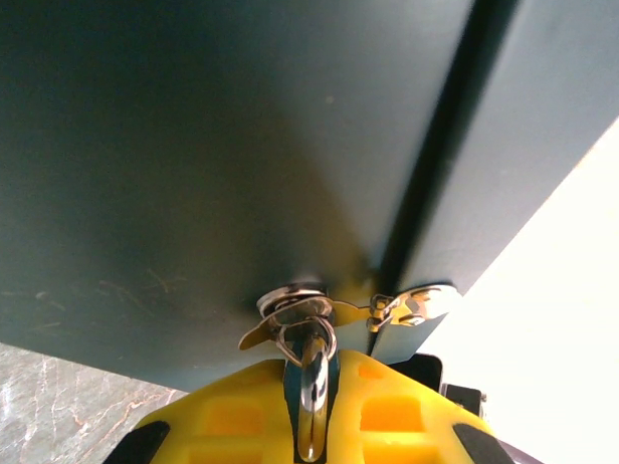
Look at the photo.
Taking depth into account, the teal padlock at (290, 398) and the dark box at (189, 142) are 1.9 in apart.
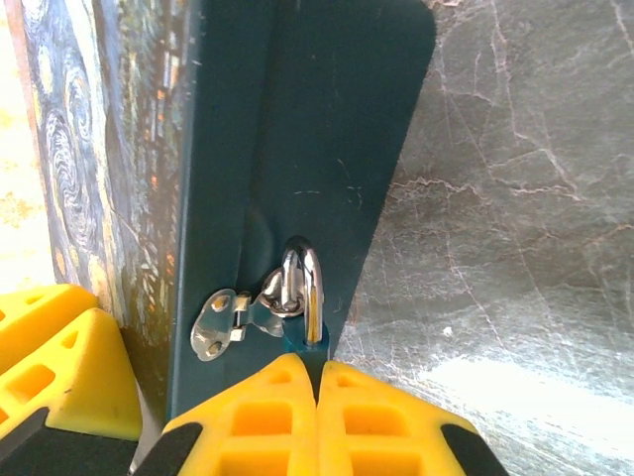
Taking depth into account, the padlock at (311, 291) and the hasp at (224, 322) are 1.0 in apart.
